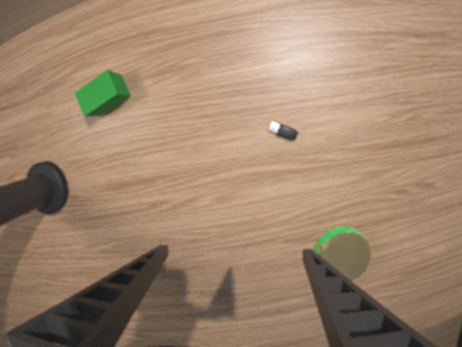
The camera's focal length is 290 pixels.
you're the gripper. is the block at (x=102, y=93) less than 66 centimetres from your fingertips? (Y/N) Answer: Y
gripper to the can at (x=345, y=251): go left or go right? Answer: right
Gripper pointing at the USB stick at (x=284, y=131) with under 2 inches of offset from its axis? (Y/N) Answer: N
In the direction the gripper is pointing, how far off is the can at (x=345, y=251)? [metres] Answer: 0.233 metres
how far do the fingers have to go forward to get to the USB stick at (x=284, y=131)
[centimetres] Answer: 25.5 centimetres
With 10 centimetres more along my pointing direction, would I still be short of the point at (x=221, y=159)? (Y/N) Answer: Y
